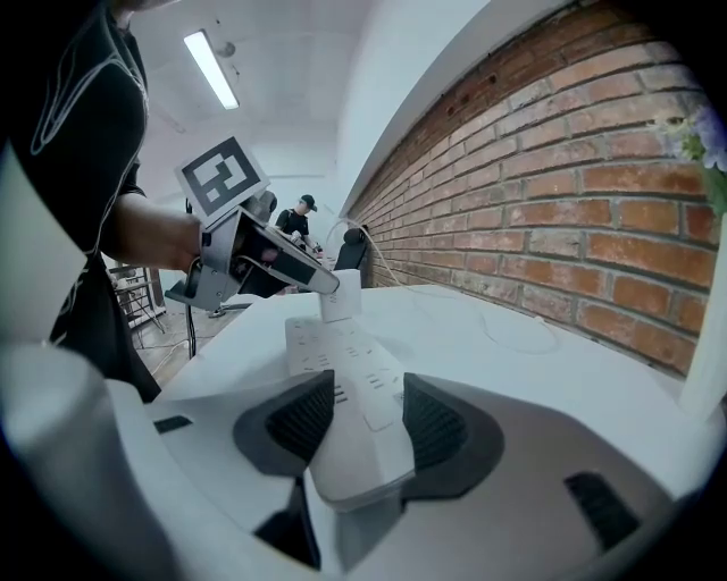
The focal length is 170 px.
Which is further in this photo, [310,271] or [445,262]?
[445,262]

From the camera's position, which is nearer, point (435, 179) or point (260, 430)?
point (260, 430)

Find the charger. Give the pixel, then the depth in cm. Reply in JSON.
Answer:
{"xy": [339, 299], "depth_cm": 21.9}

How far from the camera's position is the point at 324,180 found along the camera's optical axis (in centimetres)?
243.0

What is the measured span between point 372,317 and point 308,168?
2960 millimetres

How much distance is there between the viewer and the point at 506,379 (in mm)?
138

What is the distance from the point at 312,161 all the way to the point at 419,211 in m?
2.60

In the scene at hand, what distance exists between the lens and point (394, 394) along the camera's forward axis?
0.12 meters

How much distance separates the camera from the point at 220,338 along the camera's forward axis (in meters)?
0.23

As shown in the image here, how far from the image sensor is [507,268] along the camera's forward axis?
1.078 ft

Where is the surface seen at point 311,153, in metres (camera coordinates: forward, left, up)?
(2.284, 0.834, 2.209)

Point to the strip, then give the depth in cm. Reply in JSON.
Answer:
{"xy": [347, 380], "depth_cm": 13.2}

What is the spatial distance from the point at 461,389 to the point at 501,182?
18.95 inches

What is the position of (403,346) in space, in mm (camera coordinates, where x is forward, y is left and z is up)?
(223, -56, -79)

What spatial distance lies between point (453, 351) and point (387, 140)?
0.95 meters

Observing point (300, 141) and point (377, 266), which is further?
point (300, 141)

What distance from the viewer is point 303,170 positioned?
7.621 feet

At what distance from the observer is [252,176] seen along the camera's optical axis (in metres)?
0.11

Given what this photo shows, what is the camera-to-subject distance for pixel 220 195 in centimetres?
10.0
